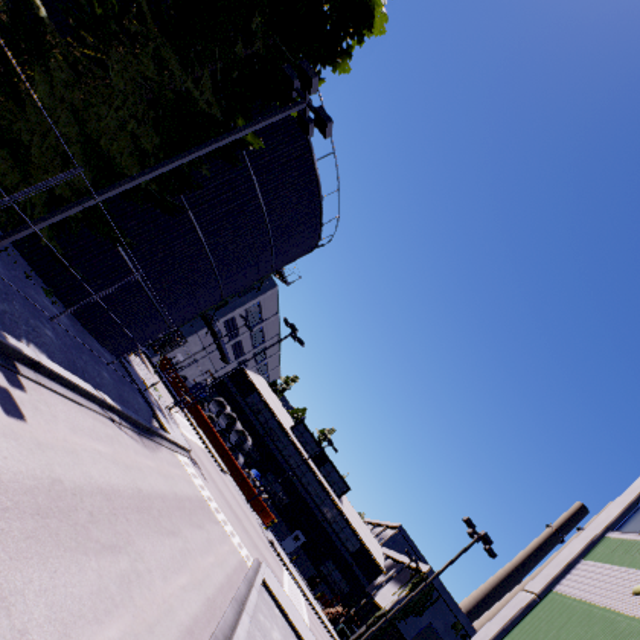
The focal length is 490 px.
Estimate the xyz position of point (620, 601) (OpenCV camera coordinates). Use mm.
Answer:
(7953, 7420, 11562)

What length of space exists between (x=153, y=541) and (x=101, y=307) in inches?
506

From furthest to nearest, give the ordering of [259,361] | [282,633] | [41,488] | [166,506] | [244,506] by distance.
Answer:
[259,361] > [244,506] > [282,633] > [166,506] > [41,488]

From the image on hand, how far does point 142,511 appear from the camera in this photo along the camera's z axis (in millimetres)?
12033

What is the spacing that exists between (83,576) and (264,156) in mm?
18170

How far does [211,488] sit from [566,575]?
1974 centimetres

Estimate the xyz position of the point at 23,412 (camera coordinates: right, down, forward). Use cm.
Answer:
(-525, 170, 923)

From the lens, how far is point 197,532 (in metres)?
16.4

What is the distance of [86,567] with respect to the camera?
7312 millimetres

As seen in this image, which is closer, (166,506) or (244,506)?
(166,506)

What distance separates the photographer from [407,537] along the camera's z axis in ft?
240

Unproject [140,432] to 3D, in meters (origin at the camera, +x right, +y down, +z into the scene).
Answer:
(-6.50, 4.20, 18.49)

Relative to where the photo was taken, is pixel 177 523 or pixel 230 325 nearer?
pixel 177 523

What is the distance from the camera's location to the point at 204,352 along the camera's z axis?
194 feet

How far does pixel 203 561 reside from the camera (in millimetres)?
14472

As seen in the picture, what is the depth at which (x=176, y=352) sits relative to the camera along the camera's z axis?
177ft

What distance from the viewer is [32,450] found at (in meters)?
8.45

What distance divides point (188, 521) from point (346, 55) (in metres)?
16.9

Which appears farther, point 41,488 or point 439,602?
point 439,602

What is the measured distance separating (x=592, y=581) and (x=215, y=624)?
425 inches

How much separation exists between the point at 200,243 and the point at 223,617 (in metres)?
15.1

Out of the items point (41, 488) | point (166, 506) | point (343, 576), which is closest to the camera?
point (41, 488)

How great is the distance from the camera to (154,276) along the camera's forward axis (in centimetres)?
2209
